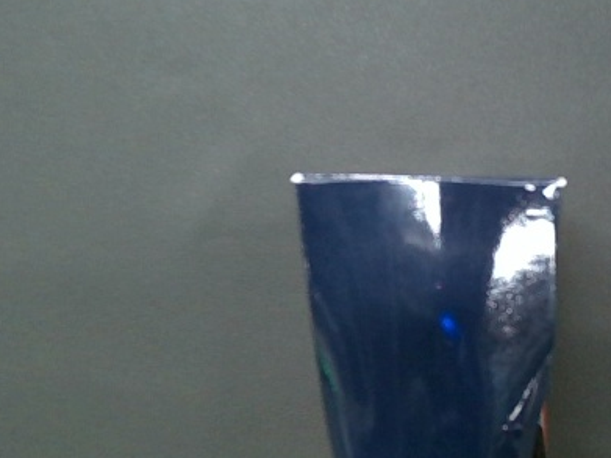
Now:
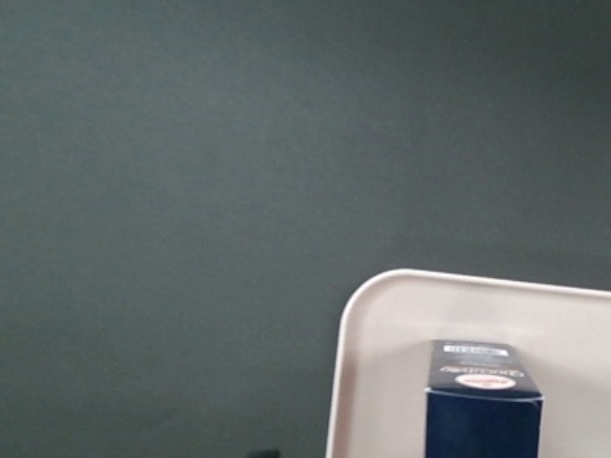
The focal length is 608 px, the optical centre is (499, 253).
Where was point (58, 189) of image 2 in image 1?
out of view
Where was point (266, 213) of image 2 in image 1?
out of view
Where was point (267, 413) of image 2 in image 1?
out of view
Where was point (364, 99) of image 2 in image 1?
out of view
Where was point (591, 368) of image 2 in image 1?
out of view
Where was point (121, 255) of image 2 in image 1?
out of view
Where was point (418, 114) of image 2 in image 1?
out of view
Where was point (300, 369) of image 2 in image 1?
out of view
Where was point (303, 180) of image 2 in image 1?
out of view
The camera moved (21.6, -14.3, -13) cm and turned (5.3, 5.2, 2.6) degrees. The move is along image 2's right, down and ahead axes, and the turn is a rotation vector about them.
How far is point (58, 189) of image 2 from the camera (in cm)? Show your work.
In image 1: out of view, so can't triangulate
Estimated depth ≈ 33.3 cm
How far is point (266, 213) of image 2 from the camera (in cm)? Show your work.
In image 1: out of view, so can't triangulate
Estimated depth ≈ 34.5 cm
